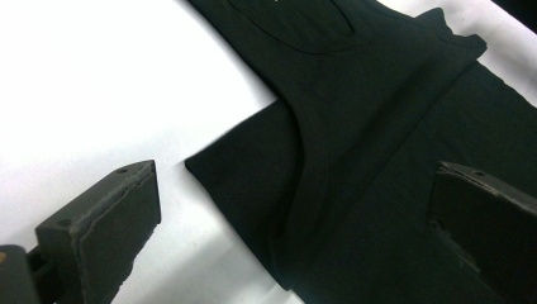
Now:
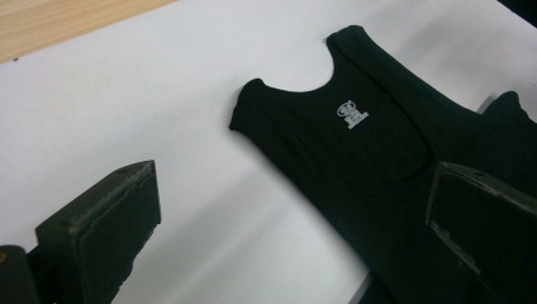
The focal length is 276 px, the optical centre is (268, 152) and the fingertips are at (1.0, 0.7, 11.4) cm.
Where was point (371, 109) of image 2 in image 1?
out of view
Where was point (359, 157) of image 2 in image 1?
[280, 19]
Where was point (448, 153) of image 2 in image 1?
[370, 37]
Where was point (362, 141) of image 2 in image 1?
[286, 10]
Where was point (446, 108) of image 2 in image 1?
[373, 6]
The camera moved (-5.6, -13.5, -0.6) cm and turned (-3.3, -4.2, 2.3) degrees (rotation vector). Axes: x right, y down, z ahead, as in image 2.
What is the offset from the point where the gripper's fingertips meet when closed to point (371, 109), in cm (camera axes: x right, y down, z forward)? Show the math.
Same point in image 1: out of view, so can't triangulate
Estimated depth ≈ 26.8 cm
Right of the camera = (x - centre x) × depth / focal length = (371 - 268) × 26.8 / 276 = 10.0 cm
Down from the camera = (y - centre y) × depth / focal length = (109 - 152) × 26.8 / 276 = -4.2 cm
Offset = (right, down, depth) - fingertips = (10.0, -4.2, 26.8) - (1.0, 0.7, 11.4) = (9.0, -4.9, 15.4) cm
Between the fingers? no
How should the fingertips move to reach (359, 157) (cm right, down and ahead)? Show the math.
Same point in image 1: (280, 19)
Lens distortion: small
With the camera's turn undone = (280, 19) rotated by (3.3, 4.2, -2.3) degrees = (295, -3)
Shift in y = -3 - 157 = -160 px
Pixels from centre = -3 - 152 = -155 px
Depth = (focal length × move down - pixels from centre × move ahead) / shift = (276 × (-13.5) - (-155) × (-0.6)) / (-160) = (-3726 - 93) / (-160) = -3819 / (-160) = 23.9 cm
Right of the camera = (x - centre x) × depth / focal length = (359 - 268) × 23.9 / 276 = 7.9 cm
Down from the camera = (y - centre y) × depth / focal length = (157 - 152) × 23.9 / 276 = 0.4 cm
Offset = (right, down, depth) - fingertips = (7.9, 0.4, 23.9) - (1.0, 0.7, 11.4) = (6.9, -0.3, 12.5) cm
Between the fingers? no
